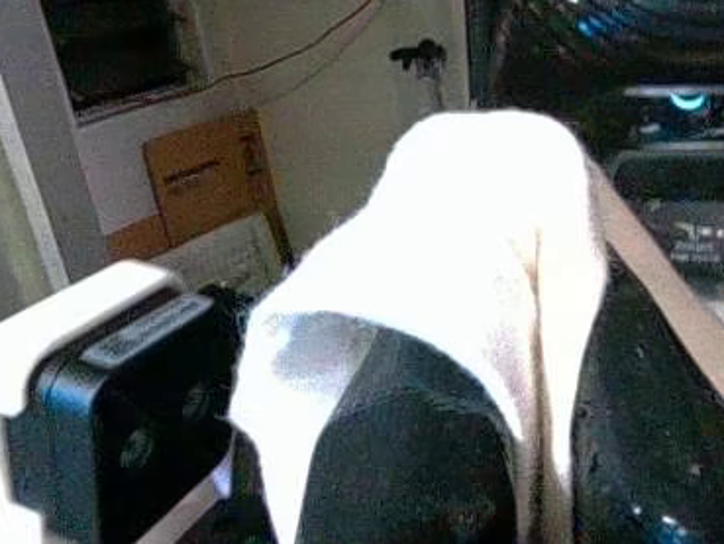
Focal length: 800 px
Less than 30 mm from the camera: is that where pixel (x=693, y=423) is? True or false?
False.
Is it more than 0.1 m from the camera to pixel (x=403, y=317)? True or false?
False.
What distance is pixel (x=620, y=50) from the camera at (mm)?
About 661 mm.
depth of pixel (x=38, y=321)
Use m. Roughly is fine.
About 0.16 m.
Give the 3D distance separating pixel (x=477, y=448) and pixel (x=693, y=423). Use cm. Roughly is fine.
About 2 cm.
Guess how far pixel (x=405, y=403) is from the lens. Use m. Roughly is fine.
About 0.06 m.
